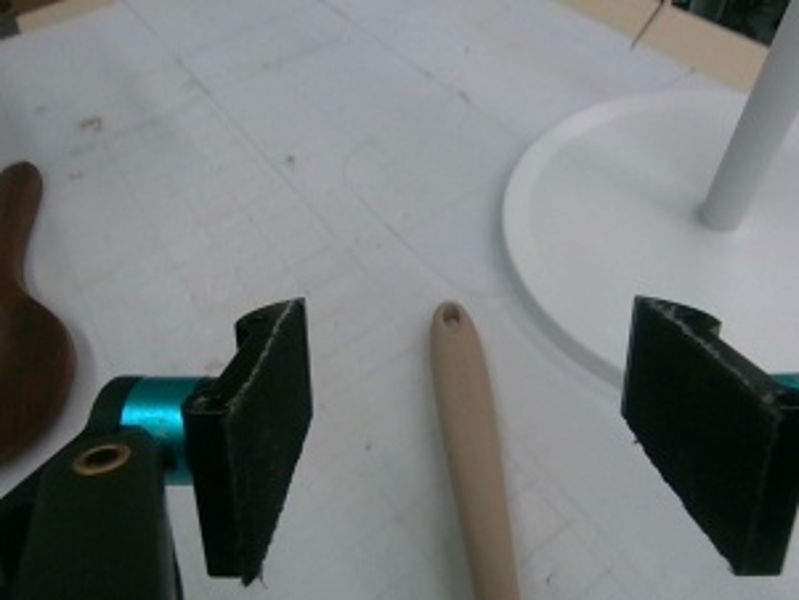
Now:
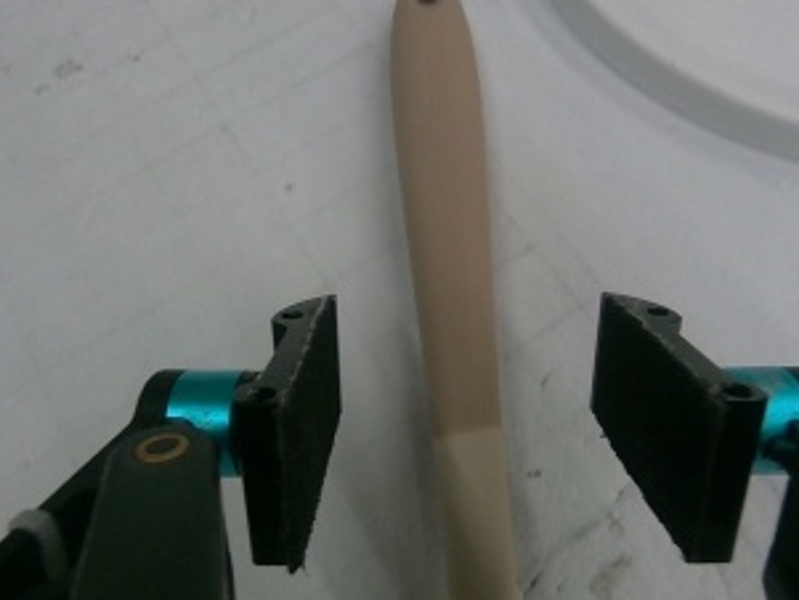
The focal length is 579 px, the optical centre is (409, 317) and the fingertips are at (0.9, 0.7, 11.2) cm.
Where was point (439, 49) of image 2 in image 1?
[462, 354]
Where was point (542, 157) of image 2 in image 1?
[533, 420]
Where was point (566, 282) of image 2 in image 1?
[557, 507]
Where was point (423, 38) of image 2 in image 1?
[450, 341]
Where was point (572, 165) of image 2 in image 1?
[553, 425]
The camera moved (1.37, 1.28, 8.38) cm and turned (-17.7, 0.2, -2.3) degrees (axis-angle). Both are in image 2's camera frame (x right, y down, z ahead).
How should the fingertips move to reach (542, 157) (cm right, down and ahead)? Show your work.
Same point in image 1: (533, 420)
Lens distortion: small
With the camera's turn undone = (533, 420) rotated by (17.7, -0.2, 2.3) degrees = (529, 244)
Disparity in y = 244 - 157 = 87 px
Pixels from centre = 244 - 317 = -73 px
Depth = (focal length * move down - pixels from centre * move ahead) / disparity = (579 * 1.28 - (-73) * 8.38) / 87 = (741.12 - (-611.74)) / 87 = 1352.86 / 87 = 15.6 cm
Right of the camera = (x - centre x) * depth / focal length = (542 - 409) * 15.6 / 579 = 3.6 cm
Down from the camera = (y - centre y) * depth / focal length = (157 - 317) * 15.6 / 579 = -4.3 cm
Offset = (right, down, depth) - fingertips = (3.6, -4.3, 15.6) - (0.9, 0.7, 11.2) = (2.7, -5.0, 4.4) cm
Would the fingertips close on that exact spot? no
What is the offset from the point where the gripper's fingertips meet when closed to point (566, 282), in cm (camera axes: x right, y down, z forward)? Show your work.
Same point in image 1: (557, 507)
Lens distortion: small
With the camera's turn undone = (557, 507) rotated by (17.7, -0.2, 2.3) degrees = (543, 327)
Disparity in y = 327 - 282 = 45 px
Pixels from centre = 327 - 317 = 10 px
Depth = (focal length * move down - pixels from centre * move ahead) / disparity = (579 * 1.28 - 10 * 8.38) / 45 = (741.12 - 83.8) / 45 = 657.32 / 45 = 14.6 cm
Right of the camera = (x - centre x) * depth / focal length = (566 - 409) * 14.6 / 579 = 4.0 cm
Down from the camera = (y - centre y) * depth / focal length = (282 - 317) * 14.6 / 579 = -0.9 cm
Offset = (right, down, depth) - fingertips = (4.0, -0.9, 14.6) - (0.9, 0.7, 11.2) = (3.1, -1.6, 3.4) cm
Would the fingertips close on that exact spot? no
